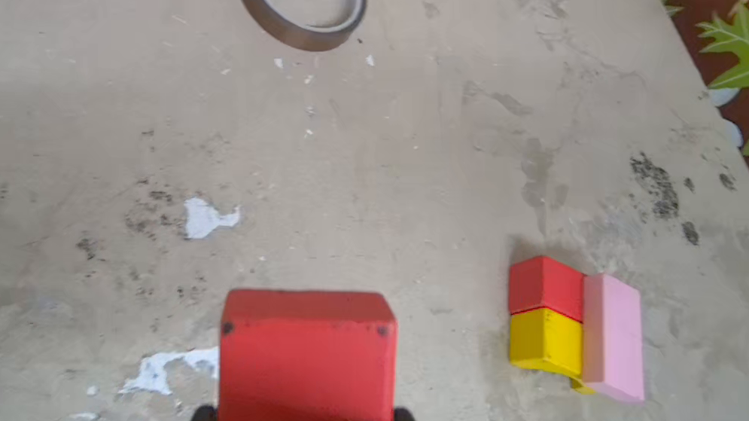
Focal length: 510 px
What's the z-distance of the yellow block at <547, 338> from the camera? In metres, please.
That's 0.289 m.
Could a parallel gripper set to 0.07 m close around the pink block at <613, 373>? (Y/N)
Y
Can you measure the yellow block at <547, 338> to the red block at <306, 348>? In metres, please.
Roughly 0.259 m.
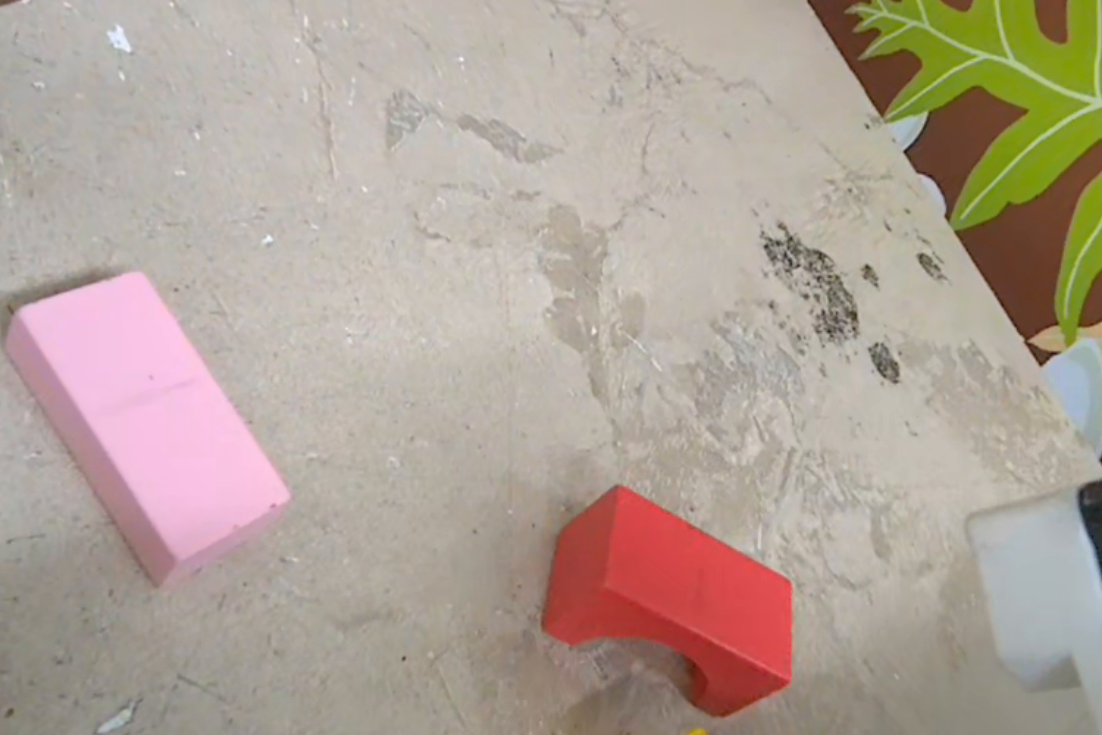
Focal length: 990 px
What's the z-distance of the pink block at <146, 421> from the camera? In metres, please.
That's 0.206 m.
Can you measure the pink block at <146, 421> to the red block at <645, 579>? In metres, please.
Roughly 0.119 m.
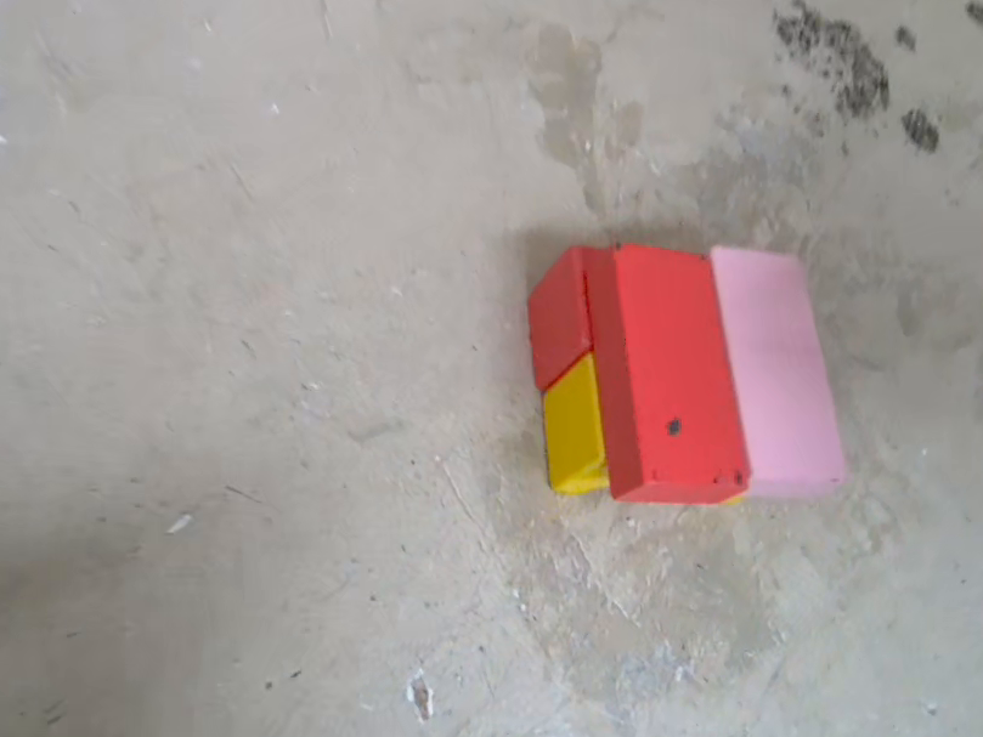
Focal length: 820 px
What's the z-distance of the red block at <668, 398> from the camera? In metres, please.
That's 0.197 m.
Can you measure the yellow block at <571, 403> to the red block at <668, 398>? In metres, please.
Roughly 0.031 m.
